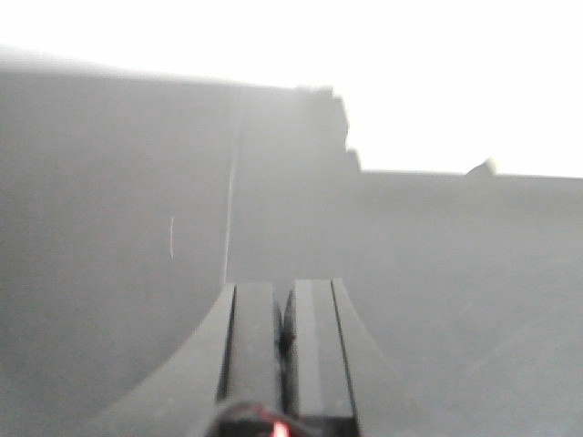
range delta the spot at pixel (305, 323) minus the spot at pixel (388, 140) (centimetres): -37.1
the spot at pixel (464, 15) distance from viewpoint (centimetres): 63.0
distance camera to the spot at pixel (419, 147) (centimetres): 48.7
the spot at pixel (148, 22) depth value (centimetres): 60.6
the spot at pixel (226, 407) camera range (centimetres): 7.4
